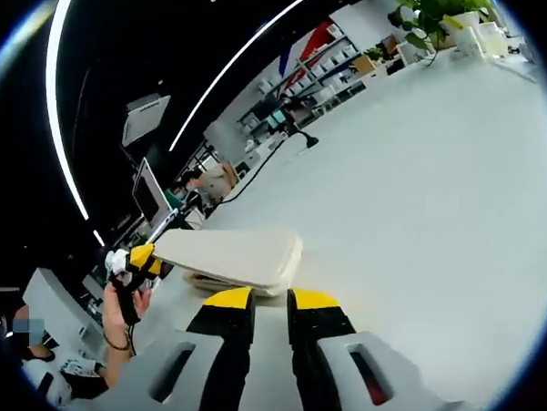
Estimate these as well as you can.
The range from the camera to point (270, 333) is 116 millimetres.
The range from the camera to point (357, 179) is 206 millimetres.
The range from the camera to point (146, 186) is 672 millimetres.
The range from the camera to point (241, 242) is 171 millimetres.
